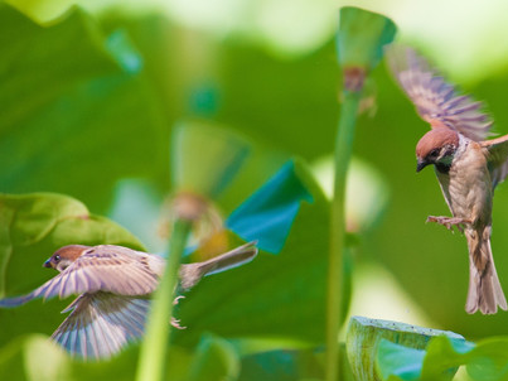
Relative to the camera, the sparrow at (470,162) sits at a depth of 78.7 cm.
The distance of the sparrow at (470,162) from the green stem at (338,234) is about 9.8 cm.
From the camera's viewpoint, the closer of the point at (163,49) and the green stem at (338,234) is the green stem at (338,234).
The camera sees the point at (488,90) at a depth of 101.4 cm.
The estimated distance from the point at (15,129) to the point at (456,186) is 39.3 cm.
